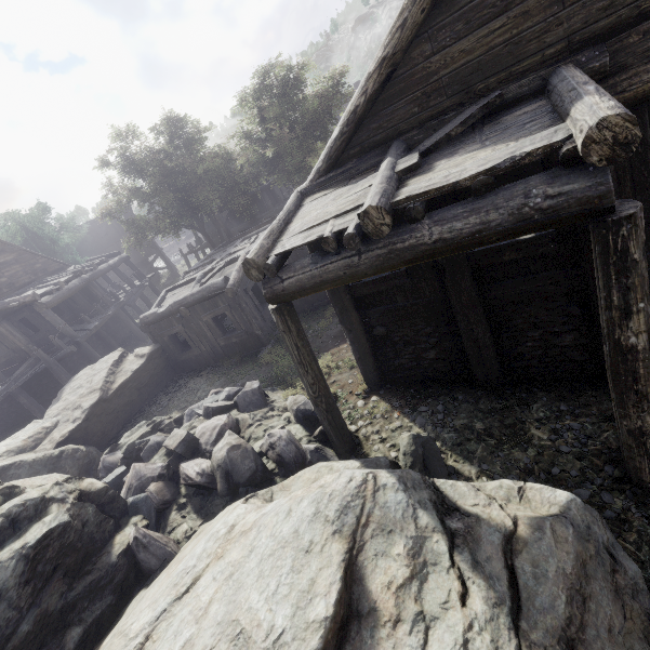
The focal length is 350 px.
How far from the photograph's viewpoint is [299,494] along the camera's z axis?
4655 mm

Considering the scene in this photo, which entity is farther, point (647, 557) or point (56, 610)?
point (56, 610)

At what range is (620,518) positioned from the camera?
457 centimetres

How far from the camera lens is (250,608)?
370 centimetres

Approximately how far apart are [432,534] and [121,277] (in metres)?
26.3

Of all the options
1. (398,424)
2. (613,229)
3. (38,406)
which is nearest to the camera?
(613,229)

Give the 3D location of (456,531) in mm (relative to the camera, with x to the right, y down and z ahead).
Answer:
(1467, 2295, 3926)

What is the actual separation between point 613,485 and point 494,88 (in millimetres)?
5815

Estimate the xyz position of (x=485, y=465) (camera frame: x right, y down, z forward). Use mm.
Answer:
(2680, 2349, 5898)

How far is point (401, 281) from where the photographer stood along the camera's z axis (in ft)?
22.5

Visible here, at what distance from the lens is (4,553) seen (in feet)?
16.1

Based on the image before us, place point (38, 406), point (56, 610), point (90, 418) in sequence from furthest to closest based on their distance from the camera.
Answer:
point (38, 406)
point (90, 418)
point (56, 610)

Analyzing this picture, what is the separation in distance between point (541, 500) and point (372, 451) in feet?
10.7

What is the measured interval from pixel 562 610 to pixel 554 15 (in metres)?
6.62

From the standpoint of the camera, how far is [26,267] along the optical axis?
19.6 m

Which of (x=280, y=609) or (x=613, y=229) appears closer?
(x=613, y=229)

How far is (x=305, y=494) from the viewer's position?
455 centimetres

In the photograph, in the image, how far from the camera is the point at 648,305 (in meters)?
3.68

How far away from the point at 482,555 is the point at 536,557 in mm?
532

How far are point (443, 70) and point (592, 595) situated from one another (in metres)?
6.57

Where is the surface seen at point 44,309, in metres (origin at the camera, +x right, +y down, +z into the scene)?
(-13.31, -0.74, 16.19)

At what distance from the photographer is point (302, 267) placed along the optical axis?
5.17 meters

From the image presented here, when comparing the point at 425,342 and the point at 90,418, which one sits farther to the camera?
the point at 90,418
